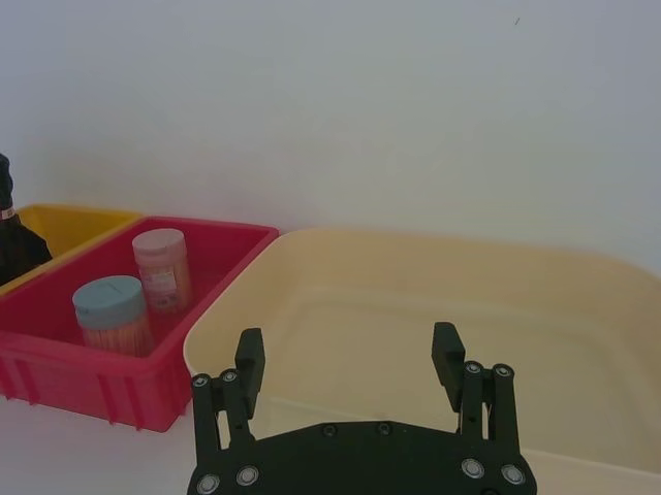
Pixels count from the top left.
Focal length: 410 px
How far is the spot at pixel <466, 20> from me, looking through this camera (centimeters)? I'd say 34.6 cm.
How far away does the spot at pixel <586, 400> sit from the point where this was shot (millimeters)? Looks like 307 mm.
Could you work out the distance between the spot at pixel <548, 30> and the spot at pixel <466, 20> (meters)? About 0.067 m, straight-line.
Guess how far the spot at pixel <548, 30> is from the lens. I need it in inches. Around 13.2 in.
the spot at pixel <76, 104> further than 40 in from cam No
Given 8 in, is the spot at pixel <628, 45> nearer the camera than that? No
